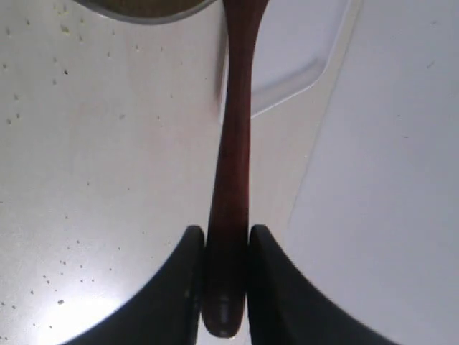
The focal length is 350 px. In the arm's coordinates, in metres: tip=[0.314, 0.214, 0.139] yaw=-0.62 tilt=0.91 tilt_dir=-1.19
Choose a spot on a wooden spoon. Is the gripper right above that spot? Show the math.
Wooden spoon: at (225, 260)
Where the gripper would land: (18, 74)
Offset right in the picture ≈ -0.008 m (as if seen from straight overhead; perspective puts the point's pixel right of the landing spot)
Offset up in the picture ≈ 0.011 m (as if seen from straight overhead; perspective puts the point's pixel below the landing spot)
Picture right, in the arm's axes = (cos(yaw), sin(yaw)) = (cos(-0.62), sin(-0.62)) = (0.814, -0.581)
Picture up, in the arm's axes = (-sin(yaw), cos(yaw)) = (0.581, 0.814)
Move = offset right × picture right + offset up × picture up = -0.008 × (0.814, -0.581) + 0.011 × (0.581, 0.814) = (0.000, 0.014) m
Goal = tip + move = (0.314, 0.214) + (0.000, 0.014) = (0.314, 0.228) m
Length of the move = √(0.000² + 0.014²) = 0.014 m
Lined up (within 0.02 m)? 0.014 < 0.02, so yes
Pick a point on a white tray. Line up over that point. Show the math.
White tray: at (300, 30)
Where the gripper would land: (18, 74)
Offset right in the picture ≈ 0.269 m
Offset up in the picture ≈ -0.065 m (as if seen from straight overhead; perspective puts the point's pixel above the landing spot)
Picture right, in the arm's axes = (cos(yaw), sin(yaw)) = (cos(-0.62), sin(-0.62)) = (0.814, -0.581)
Picture up, in the arm's axes = (-sin(yaw), cos(yaw)) = (0.581, 0.814)
Move = offset right × picture right + offset up × picture up = 0.269 × (0.814, -0.581) + (-0.065) × (0.581, 0.814) = (0.181, -0.209) m
Goal = tip + move = (0.314, 0.214) + (0.181, -0.209) = (0.495, 0.005) m
Length of the move = √(0.181² + (-0.209)²) = 0.276 m
Lined up before the move (within 0.02 m)? 0.276 ≥ 0.02, so no
